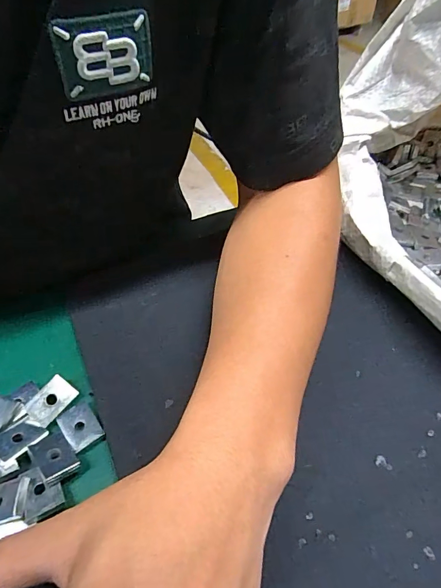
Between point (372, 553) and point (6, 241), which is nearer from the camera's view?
point (372, 553)

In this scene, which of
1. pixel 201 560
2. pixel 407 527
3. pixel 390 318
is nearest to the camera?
pixel 201 560

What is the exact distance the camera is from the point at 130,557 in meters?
0.138

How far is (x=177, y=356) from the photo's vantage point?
0.265 m

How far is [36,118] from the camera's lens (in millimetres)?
186

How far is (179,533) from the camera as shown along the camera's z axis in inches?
5.74

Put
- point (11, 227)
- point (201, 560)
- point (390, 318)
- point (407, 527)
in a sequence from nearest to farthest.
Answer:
1. point (201, 560)
2. point (407, 527)
3. point (11, 227)
4. point (390, 318)

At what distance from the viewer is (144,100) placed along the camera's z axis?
0.205 metres

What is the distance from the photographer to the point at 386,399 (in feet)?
0.782

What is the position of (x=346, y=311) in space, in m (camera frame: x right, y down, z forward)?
(0.091, 0.013, 0.279)

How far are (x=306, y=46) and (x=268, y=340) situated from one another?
163 millimetres

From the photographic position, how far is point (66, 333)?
28.4 cm

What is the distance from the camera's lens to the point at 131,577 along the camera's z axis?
0.133m

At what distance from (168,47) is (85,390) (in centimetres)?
20.4

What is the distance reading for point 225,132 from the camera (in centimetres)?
24.5

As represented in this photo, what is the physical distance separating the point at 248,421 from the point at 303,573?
78 millimetres

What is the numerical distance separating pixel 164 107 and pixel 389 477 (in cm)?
24.0

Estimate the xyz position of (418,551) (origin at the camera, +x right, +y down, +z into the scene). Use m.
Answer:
(0.095, 0.124, 0.186)

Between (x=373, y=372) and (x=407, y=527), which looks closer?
(x=407, y=527)

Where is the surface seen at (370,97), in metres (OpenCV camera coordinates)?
(0.134, -0.175, 0.344)

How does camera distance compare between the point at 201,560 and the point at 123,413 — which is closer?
the point at 201,560

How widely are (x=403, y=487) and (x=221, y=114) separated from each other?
0.235 meters

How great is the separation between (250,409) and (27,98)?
177 mm
